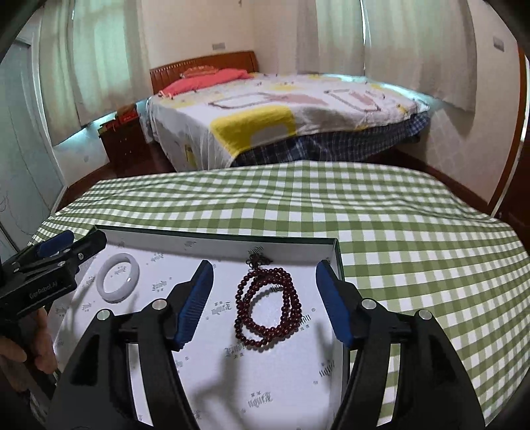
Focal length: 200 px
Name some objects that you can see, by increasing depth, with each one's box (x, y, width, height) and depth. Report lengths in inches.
- dark red bead necklace: [234, 267, 68, 81], 6.0 in
- white bangle bracelet: [96, 253, 43, 50], 6.9 in
- bed: [147, 51, 283, 120], 17.8 in
- red pillow: [159, 69, 94, 29], 62.0 in
- dark wooden nightstand: [100, 117, 50, 58], 63.9 in
- red pillow: [181, 65, 38, 13], 65.8 in

